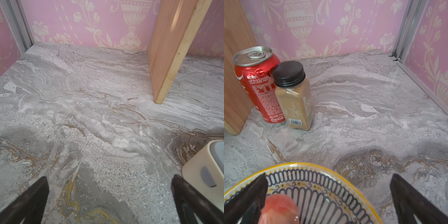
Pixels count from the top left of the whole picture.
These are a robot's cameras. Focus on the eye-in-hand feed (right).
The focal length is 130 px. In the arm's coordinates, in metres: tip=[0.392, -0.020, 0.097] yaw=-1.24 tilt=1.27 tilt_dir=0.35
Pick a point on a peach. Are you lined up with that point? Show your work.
Peach: pixel (281, 207)
Going straight down, the gripper lands at: (331, 205)
Error right in the image ≈ -0.044 m
Error up in the image ≈ -0.009 m
Image right, in the arm's axes = (cos(yaw), sin(yaw)) = (cos(-1.24), sin(-1.24)) = (0.325, -0.946)
Image up, in the arm's axes = (-sin(yaw), cos(yaw)) = (0.946, 0.325)
Move = error right · image right + error up · image up = -0.044 · (0.325, -0.946) + (-0.009) · (0.946, 0.325) = (-0.023, 0.039) m
New position = tip + move = (0.392, -0.020) + (-0.023, 0.039) = (0.369, 0.019) m
Length of the move = √((-0.023)² + 0.039²) = 0.045 m
Lined up (within 0.02 m)? 0.045 ≥ 0.02, so no
